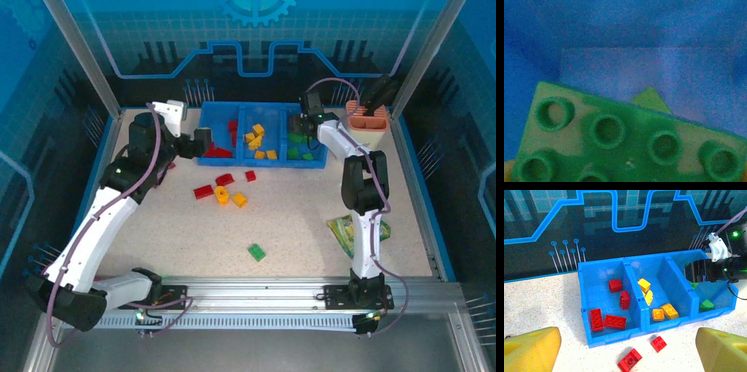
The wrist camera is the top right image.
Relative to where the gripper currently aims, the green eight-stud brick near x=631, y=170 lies 0.1 inches to the right and 0.6 inches up.
